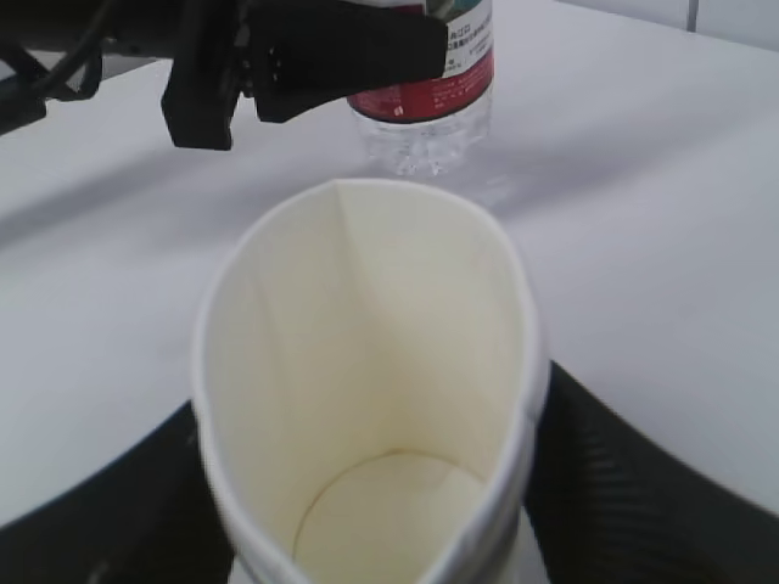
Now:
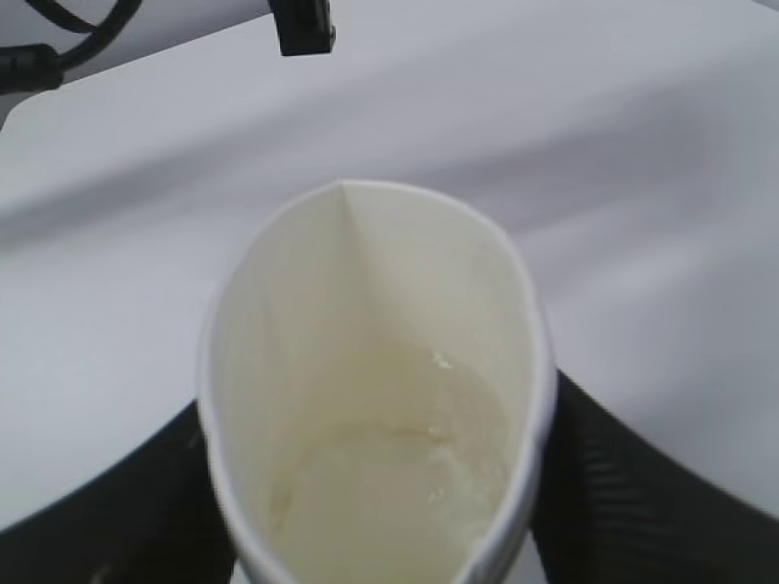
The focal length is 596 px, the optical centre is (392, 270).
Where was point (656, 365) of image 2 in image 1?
[569, 266]
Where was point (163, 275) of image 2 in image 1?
[86, 269]
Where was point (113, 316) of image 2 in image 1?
[35, 312]
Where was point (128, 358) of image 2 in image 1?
[55, 344]
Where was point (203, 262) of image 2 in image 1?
[128, 252]
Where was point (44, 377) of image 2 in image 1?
out of view
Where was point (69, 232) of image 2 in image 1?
out of view
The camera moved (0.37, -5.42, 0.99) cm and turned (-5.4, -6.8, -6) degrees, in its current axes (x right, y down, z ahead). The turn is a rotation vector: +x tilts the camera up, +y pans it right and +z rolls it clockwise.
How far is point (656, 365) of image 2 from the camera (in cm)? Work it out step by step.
Same point in image 1: (569, 266)
Lens distortion: small
With the camera's turn undone = (569, 266) rotated by (5.4, 6.8, 6) degrees = (652, 232)
Disparity in y = 232 - 365 = -133 px
Pixels from centre = 232 - 270 = -38 px
Depth = (focal length * move down - pixels from centre * move ahead) / disparity = (596 * (-5.42) - (-38) * 0.99) / (-133) = (-3230.32 - (-37.62)) / (-133) = -3192.7 / (-133) = 24.0 cm
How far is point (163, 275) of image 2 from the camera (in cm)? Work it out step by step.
Same point in image 1: (86, 269)
Lens distortion: small
With the camera's turn undone = (86, 269) rotated by (5.4, 6.8, 6) degrees = (173, 187)
Disparity in y = 187 - 275 = -88 px
Pixels from centre = 187 - 270 = -83 px
Depth = (focal length * move down - pixels from centre * move ahead) / disparity = (596 * (-5.42) - (-83) * 0.99) / (-88) = (-3230.32 - (-82.17)) / (-88) = -3148.15 / (-88) = 35.8 cm
